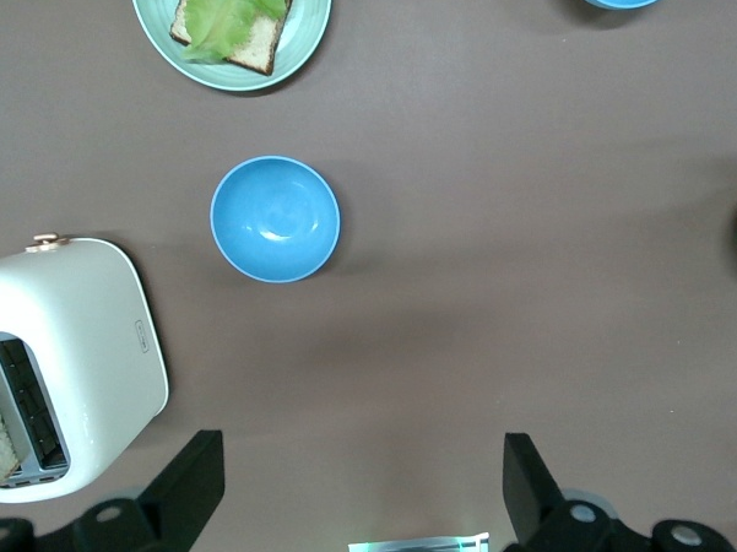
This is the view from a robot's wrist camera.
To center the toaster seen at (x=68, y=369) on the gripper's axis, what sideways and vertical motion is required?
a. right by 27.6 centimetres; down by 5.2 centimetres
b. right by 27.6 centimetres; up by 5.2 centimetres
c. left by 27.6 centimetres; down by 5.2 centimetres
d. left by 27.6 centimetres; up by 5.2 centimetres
c.
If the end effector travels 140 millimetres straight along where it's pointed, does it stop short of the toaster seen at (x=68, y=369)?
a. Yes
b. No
a.
